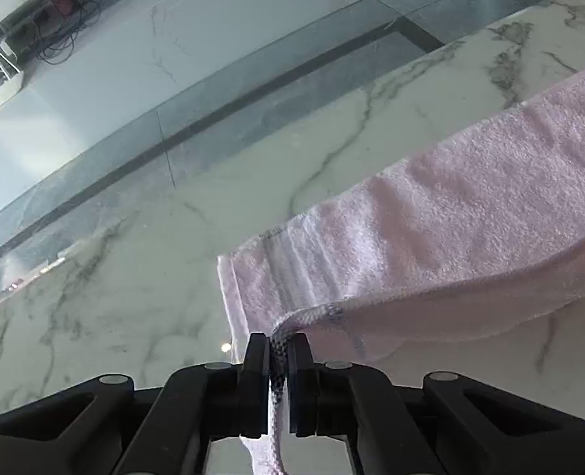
Query: Hey, which is nearer the camera, the white marble tabletop at (x=117, y=305) or the towel at (x=498, y=202)?
[1] the white marble tabletop [2] the towel
Result: 2
Query: Tell me: the spot at (x=278, y=149) or the spot at (x=207, y=303), which is nearer the camera?
[1] the spot at (x=207, y=303) [2] the spot at (x=278, y=149)
Result: 1
Query: How big is the depth gap between the spot at (x=38, y=182) and the spot at (x=556, y=325)?
[1] 56 cm [2] 232 cm [3] 114 cm
Result: 3
Query: the spot at (x=502, y=126) further than 17 cm from cam
[1] Yes [2] No
Result: 1
Query: Depth estimate for the spot at (x=79, y=200), please.
[1] 216 cm [2] 75 cm [3] 127 cm
Result: 3
Query: What distance separates the spot at (x=166, y=113) from the camera?
[1] 234 cm [2] 403 cm [3] 135 cm [4] 695 cm
Result: 3
Query: How far is the towel at (x=498, y=202) from the white marble tabletop at (x=117, y=305)?
[1] 19 cm [2] 34 cm
Result: 2
